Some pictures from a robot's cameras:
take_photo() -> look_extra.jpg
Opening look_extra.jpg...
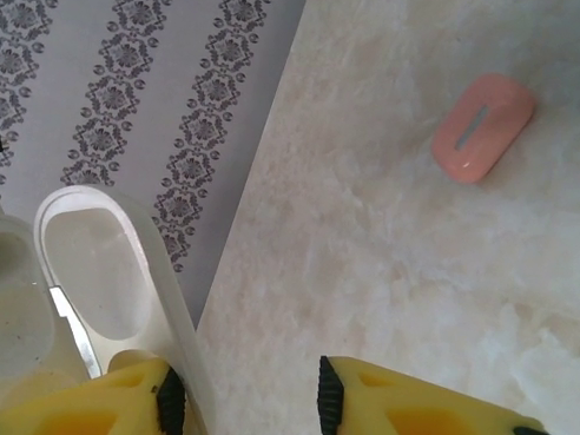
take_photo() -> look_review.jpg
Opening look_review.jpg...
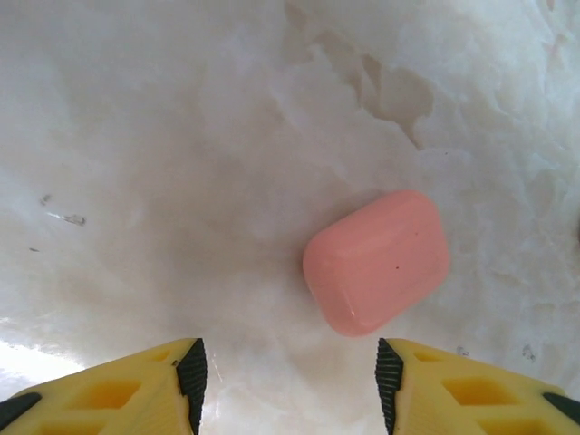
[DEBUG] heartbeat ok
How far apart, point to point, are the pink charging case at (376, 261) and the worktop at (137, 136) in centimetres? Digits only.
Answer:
9.2
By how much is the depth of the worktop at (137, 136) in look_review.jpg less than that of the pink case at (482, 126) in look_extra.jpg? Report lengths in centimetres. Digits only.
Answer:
13.2
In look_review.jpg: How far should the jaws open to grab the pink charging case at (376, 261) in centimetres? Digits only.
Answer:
5.8
